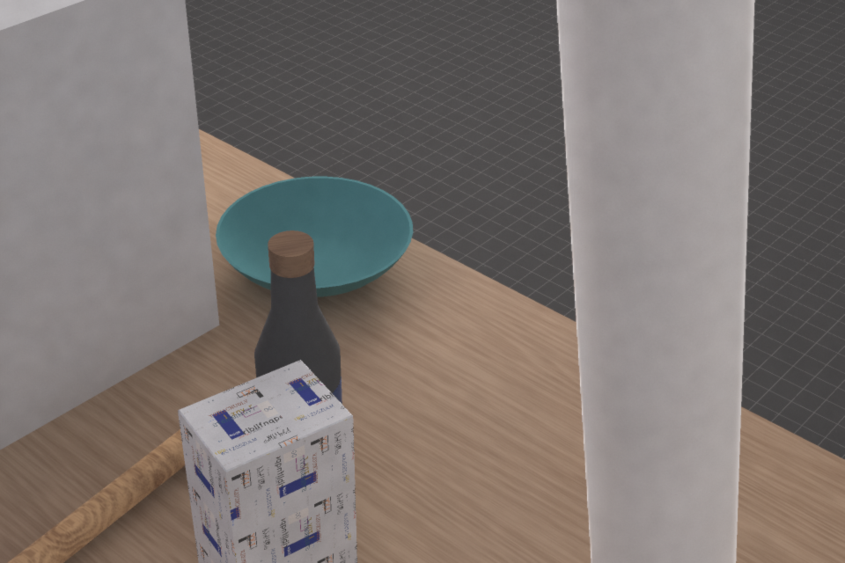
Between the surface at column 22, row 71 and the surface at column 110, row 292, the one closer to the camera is the surface at column 22, row 71.
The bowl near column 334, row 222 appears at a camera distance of 1.27 meters.
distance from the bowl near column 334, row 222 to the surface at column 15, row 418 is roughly 0.38 meters
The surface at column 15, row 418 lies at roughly 1.02 meters from the camera.
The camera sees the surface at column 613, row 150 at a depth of 0.42 meters.
